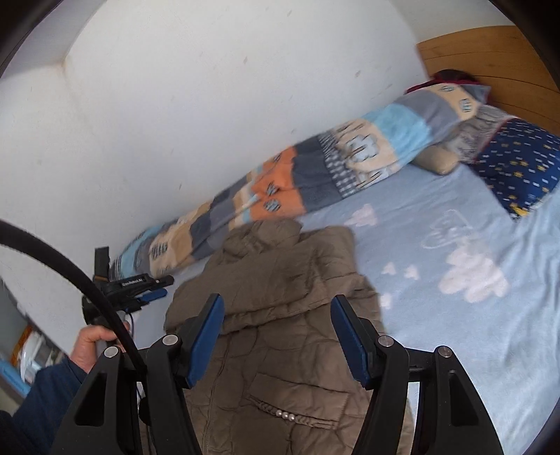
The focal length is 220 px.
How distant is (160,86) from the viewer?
0.81m

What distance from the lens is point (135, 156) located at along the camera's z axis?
1068mm

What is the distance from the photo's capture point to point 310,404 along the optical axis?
0.673 feet

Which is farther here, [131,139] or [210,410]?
[131,139]

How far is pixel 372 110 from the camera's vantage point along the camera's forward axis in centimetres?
83.0

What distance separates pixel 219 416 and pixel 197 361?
0.27 meters

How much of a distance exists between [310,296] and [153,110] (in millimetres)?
1242

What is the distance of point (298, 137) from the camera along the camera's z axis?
967 millimetres

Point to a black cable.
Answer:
(70, 266)

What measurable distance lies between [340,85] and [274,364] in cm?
108.6

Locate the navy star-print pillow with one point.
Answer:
(518, 168)

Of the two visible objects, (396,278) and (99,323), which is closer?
(99,323)

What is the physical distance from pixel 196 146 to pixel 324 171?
0.78 m

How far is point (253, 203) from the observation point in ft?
2.32

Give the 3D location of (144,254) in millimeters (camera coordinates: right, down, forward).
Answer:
(-600, 62, 853)

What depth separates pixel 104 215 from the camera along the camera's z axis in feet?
3.25

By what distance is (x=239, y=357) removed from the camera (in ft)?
1.06

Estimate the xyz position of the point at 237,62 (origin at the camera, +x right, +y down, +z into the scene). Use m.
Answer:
(-0.182, -0.851, 0.753)

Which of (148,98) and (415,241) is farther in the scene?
(148,98)
